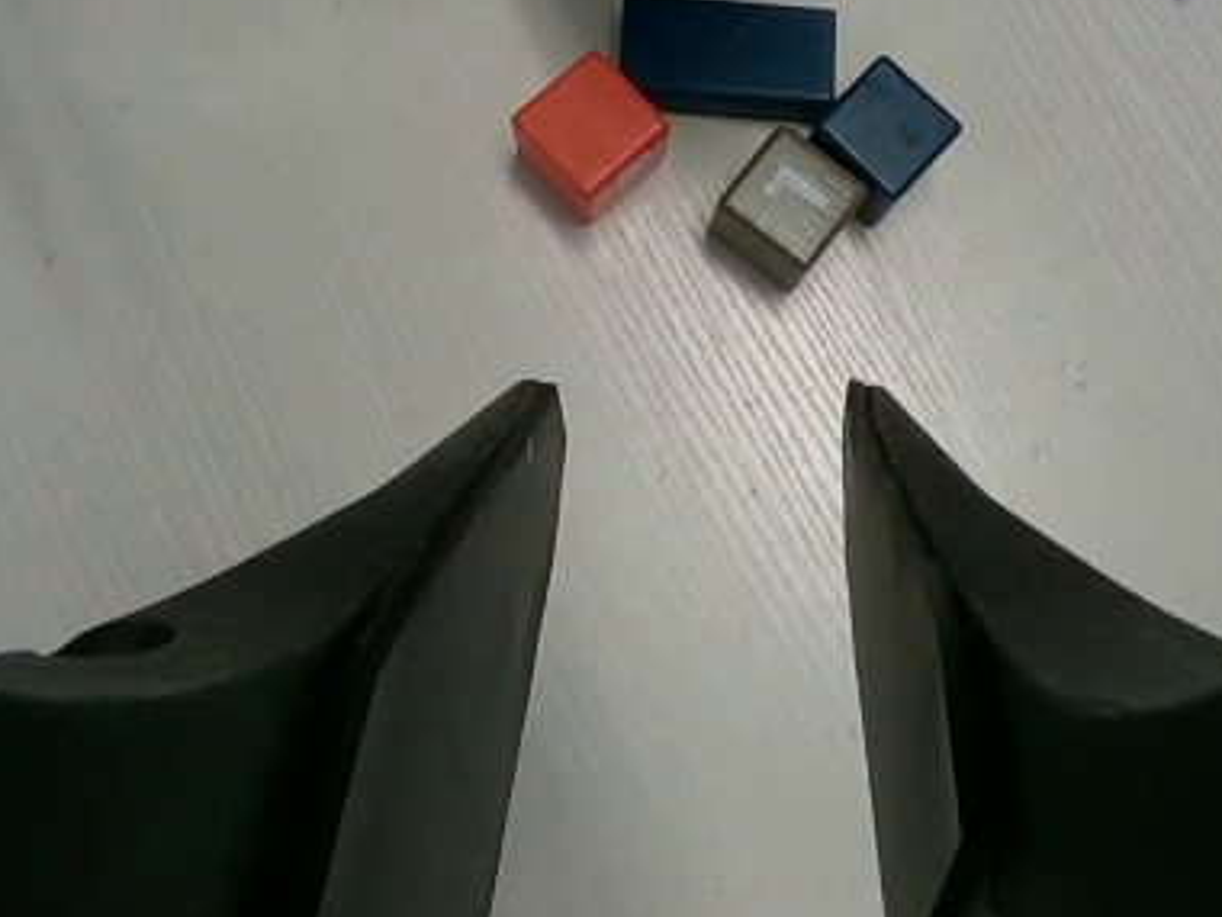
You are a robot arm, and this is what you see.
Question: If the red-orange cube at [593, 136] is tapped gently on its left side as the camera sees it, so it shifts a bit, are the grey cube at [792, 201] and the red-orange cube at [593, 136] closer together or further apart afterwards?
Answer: Closer together.

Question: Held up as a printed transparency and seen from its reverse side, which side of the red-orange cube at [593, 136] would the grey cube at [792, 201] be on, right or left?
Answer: Left.

